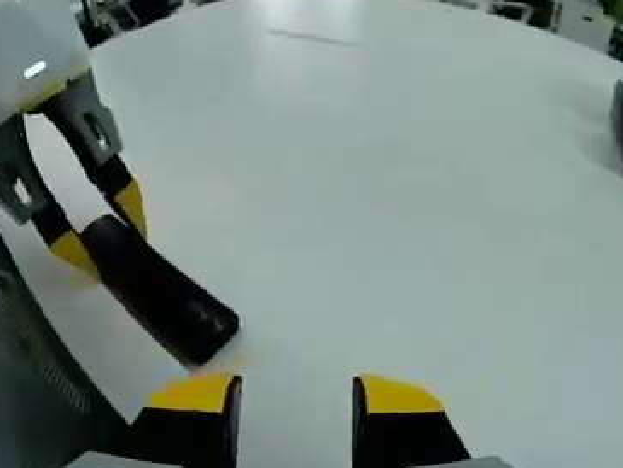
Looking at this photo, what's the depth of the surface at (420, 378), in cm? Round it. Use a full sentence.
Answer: The distance between the lens and the surface at (420, 378) is 18 centimetres.
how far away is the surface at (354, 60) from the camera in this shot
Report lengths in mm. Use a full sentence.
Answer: Measured from the camera, the surface at (354, 60) is 485 millimetres away.
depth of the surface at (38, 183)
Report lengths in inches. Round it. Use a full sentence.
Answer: The surface at (38, 183) appears at a camera distance of 7 inches.
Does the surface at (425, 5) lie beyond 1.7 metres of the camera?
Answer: nope
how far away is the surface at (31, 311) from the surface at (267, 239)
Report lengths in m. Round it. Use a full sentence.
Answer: As the crow flies, the surface at (267, 239) to the surface at (31, 311) is 0.20 metres.
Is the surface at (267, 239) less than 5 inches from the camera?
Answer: nope
